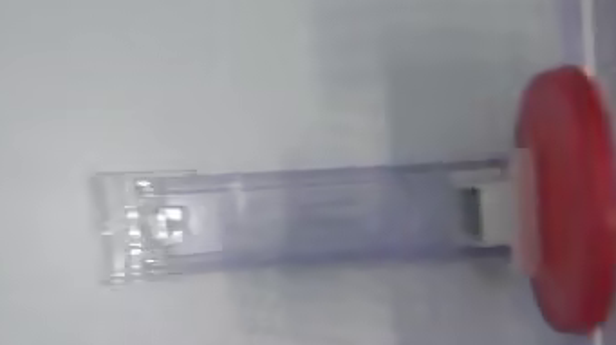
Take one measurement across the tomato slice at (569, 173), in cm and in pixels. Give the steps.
Actual span: about 7.9 cm
Endpoints: (569, 65), (569, 333)
Apparent span = 333 - 65 = 268 px
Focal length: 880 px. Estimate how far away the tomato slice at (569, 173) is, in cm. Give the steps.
Depth = focal length * actual span / apparent span = 880 * 7.9 / 268 = 25.9 cm
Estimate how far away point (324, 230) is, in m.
0.318
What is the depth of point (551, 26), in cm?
31.0
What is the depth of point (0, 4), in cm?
30.5
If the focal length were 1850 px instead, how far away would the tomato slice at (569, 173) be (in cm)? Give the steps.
Depth = focal length * actual span / apparent span = 1850 * 7.9 / 268 = 54.5 cm
